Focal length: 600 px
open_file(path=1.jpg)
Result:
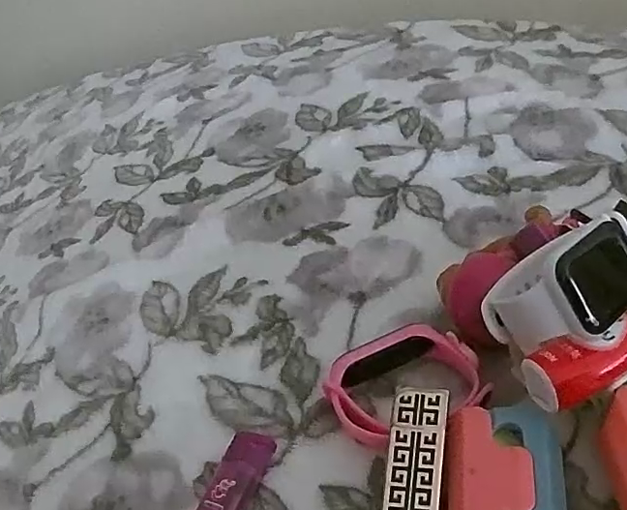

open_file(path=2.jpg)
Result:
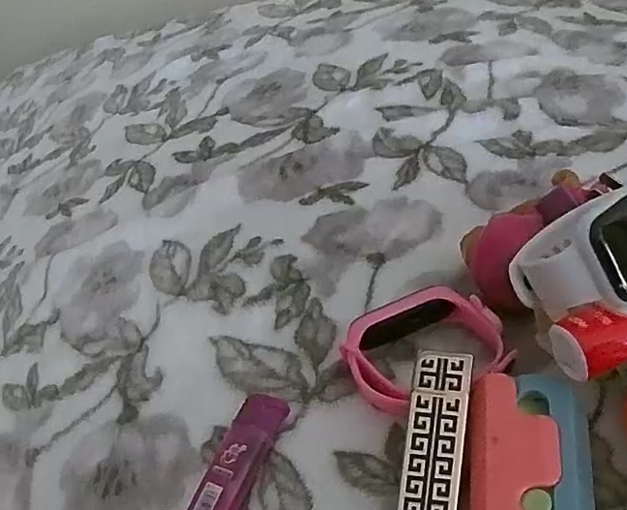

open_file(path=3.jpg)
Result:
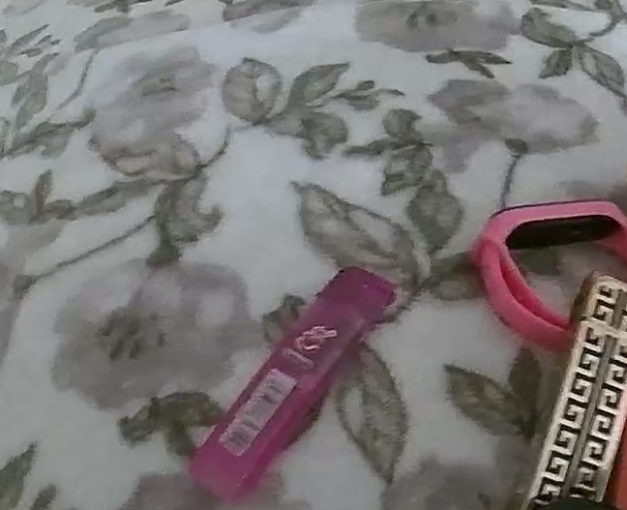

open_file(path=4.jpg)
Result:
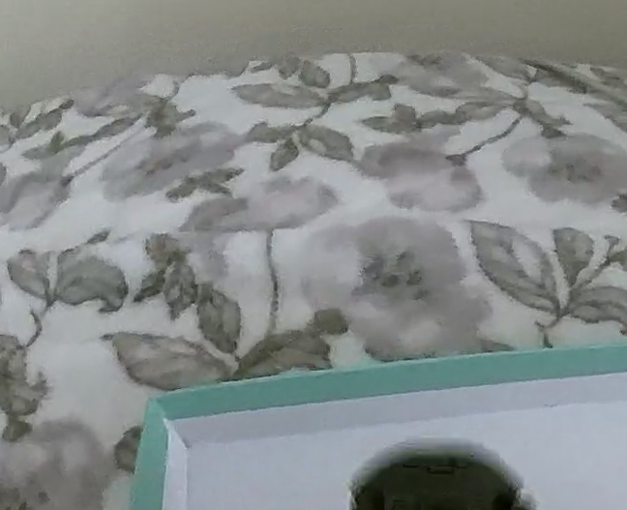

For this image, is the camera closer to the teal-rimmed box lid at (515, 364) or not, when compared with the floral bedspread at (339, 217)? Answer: Yes
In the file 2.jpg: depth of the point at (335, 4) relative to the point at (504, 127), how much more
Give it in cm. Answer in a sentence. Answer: The camera's distance to the point at (335, 4) is greater than its distance to the point at (504, 127) by 20.1 cm.
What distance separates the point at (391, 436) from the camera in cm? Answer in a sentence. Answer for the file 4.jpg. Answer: The distance from the camera to the point at (391, 436) is 18.2 cm.
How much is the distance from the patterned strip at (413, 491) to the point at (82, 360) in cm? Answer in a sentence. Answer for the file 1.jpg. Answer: From the patterned strip at (413, 491) to the point at (82, 360) it is 21.2 cm.
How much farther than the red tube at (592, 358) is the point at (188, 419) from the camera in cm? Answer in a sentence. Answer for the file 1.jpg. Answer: The point at (188, 419) sits deeper in the scene than the red tube at (592, 358), by 8.3 cm.
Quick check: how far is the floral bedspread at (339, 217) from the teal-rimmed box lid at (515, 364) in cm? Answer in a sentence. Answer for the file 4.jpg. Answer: The distance from the floral bedspread at (339, 217) to the teal-rimmed box lid at (515, 364) is 11.4 cm.
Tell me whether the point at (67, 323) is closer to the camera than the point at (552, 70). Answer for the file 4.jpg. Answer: Yes
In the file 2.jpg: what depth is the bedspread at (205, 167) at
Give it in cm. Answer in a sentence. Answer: The estimated depth of the bedspread at (205, 167) from the camera is 38.1 cm.
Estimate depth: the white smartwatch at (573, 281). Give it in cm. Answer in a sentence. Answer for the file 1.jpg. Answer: The white smartwatch at (573, 281) is at a depth of 18.1 cm.
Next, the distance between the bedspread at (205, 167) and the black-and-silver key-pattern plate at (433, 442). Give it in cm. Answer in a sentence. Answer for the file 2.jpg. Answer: The distance from the bedspread at (205, 167) to the black-and-silver key-pattern plate at (433, 442) is 25.4 cm.
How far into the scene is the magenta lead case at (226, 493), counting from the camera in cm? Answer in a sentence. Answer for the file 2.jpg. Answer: The magenta lead case at (226, 493) has a depth from the camera of 20.9 cm.
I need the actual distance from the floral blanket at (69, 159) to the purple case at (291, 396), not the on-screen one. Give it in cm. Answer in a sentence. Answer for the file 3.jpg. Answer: A straight line from the floral blanket at (69, 159) to the purple case at (291, 396) would be 15.8 cm long.
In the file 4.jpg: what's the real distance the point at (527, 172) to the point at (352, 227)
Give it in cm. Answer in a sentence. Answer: The point at (527, 172) and the point at (352, 227) are 9.8 cm apart.
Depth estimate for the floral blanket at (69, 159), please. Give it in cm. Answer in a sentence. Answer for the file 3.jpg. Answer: The camera is separated from the floral blanket at (69, 159) by 24.7 cm.
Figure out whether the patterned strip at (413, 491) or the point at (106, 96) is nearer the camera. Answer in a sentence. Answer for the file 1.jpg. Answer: For the point at (106, 96) versus the patterned strip at (413, 491), closer to the camera is the patterned strip at (413, 491).
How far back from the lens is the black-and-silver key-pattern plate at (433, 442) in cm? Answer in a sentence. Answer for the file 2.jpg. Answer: The depth of the black-and-silver key-pattern plate at (433, 442) is 18.5 cm.
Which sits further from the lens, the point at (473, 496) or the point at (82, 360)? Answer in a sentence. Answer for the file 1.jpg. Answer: Of the point at (82, 360) and the point at (473, 496), the one farther from the camera is the point at (82, 360).
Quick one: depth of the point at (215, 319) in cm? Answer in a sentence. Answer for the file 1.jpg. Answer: The point at (215, 319) lies at roughly 30.7 cm from the camera.
